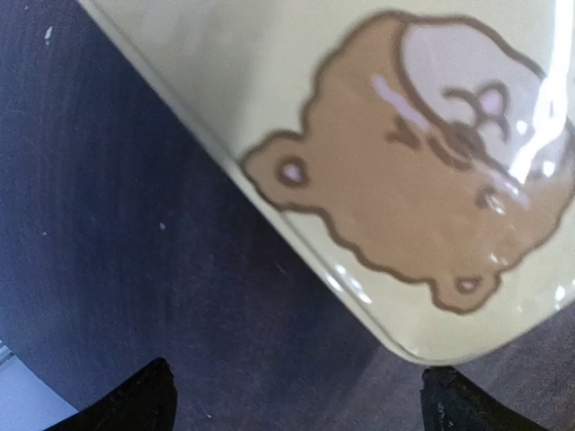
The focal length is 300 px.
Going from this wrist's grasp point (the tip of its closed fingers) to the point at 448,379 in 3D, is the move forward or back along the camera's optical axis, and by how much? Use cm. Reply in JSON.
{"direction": "back", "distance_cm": 1.7}

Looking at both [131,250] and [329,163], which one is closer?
[329,163]

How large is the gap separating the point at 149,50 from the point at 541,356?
0.234 m

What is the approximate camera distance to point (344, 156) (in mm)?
103

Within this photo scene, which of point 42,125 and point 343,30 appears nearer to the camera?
point 343,30

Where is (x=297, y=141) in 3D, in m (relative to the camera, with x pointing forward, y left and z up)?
(0.105, -0.001, 0.030)

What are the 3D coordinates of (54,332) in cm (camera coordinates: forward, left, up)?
(19.0, 20.5, -9.2)

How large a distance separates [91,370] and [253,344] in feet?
0.554

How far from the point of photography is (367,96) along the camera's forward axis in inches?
3.75

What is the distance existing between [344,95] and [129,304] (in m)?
0.152

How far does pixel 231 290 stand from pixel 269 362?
1.68 inches

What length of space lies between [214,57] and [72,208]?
117 millimetres

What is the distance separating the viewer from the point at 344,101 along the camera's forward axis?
0.097m

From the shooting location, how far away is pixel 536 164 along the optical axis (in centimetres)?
8.7

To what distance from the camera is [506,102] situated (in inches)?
3.30

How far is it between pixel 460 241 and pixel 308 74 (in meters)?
0.082

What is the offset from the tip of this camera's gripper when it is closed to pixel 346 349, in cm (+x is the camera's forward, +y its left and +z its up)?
(3.4, -2.2, -0.3)

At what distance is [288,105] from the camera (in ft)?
0.334

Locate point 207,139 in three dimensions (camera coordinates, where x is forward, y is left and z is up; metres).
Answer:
(0.112, 0.034, 0.033)

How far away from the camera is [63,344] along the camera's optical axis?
191 millimetres

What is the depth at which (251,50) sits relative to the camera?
9.8cm

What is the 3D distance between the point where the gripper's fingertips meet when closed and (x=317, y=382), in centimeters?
5.1

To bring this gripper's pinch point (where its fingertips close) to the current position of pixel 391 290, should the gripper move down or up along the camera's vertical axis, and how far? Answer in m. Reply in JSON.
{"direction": "up", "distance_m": 0.027}

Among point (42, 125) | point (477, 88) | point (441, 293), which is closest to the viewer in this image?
point (477, 88)

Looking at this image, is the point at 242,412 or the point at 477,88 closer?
the point at 477,88

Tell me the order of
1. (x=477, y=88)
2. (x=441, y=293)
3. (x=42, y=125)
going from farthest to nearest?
1. (x=42, y=125)
2. (x=441, y=293)
3. (x=477, y=88)

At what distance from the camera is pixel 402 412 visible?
13.2 cm
